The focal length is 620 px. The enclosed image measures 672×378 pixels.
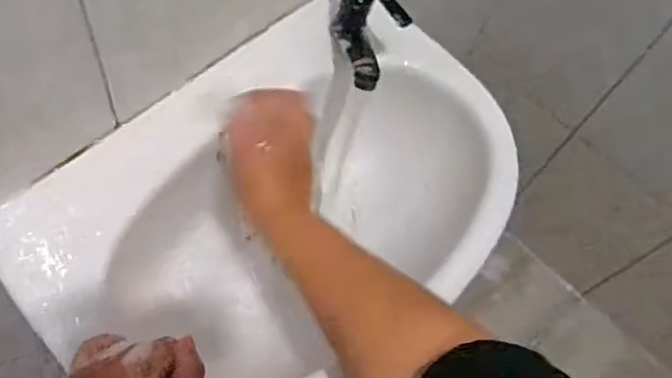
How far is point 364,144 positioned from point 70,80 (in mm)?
298

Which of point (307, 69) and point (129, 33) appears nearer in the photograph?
point (129, 33)

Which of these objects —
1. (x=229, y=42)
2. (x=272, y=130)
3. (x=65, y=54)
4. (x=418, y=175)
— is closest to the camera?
(x=65, y=54)

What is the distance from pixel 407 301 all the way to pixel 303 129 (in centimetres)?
18.1

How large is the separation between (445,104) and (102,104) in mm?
311

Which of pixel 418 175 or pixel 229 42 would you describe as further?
pixel 418 175

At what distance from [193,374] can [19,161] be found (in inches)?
8.69

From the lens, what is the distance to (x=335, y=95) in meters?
0.61

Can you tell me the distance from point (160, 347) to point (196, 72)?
25.2cm

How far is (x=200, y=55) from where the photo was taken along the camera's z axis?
538 millimetres

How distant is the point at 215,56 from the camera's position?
553 millimetres

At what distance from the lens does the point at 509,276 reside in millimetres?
1427

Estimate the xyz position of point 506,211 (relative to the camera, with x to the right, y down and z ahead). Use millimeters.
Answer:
(146, 19, 551)

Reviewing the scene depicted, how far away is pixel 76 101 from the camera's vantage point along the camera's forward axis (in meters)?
0.46

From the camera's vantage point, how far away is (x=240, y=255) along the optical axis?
2.031 feet

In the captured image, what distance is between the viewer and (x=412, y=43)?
1.966 feet

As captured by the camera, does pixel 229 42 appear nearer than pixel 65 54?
No

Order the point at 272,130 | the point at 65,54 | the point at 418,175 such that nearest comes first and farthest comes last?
the point at 65,54, the point at 272,130, the point at 418,175

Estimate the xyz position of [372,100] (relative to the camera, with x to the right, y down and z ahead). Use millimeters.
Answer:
(36, -89, 623)

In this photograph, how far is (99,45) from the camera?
1.426 feet

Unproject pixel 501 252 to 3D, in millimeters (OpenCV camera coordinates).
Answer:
(367, 143, 1419)

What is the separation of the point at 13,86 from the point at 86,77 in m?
0.06

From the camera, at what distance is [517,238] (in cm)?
139.6
